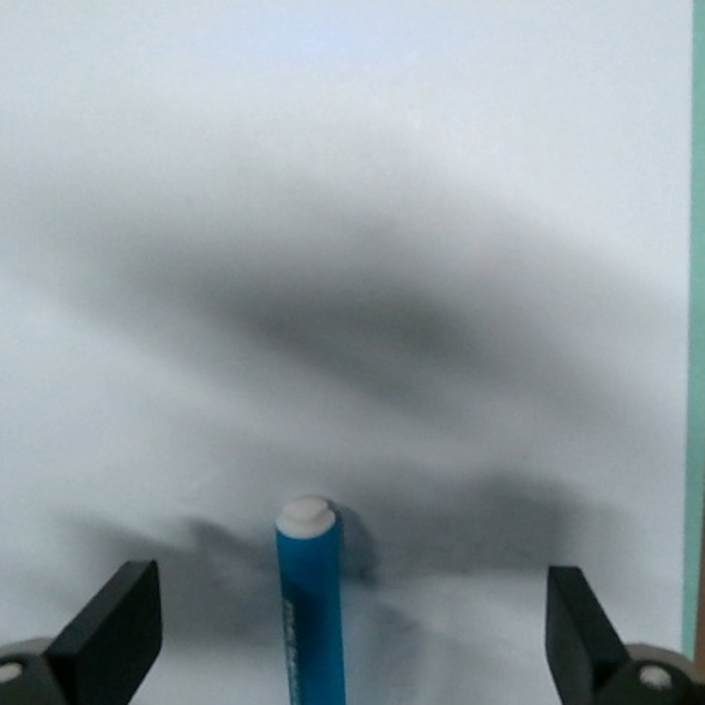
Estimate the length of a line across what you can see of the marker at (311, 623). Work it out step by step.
Real span ≈ 1.5 cm
Endpoints: (285, 624), (341, 623)
Apparent span = √((341 − 285)² + (624 − 623)²) = 56 px
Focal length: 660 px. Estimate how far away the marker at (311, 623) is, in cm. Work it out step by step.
Distance = focal length × real span / apparent span = 660 × 1.5 / 56 = 17.7 cm
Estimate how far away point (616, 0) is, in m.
0.157
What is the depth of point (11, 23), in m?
0.156
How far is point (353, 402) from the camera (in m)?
0.174
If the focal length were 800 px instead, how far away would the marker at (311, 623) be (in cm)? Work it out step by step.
Distance = focal length × real span / apparent span = 800 × 1.5 / 56 = 21.4 cm
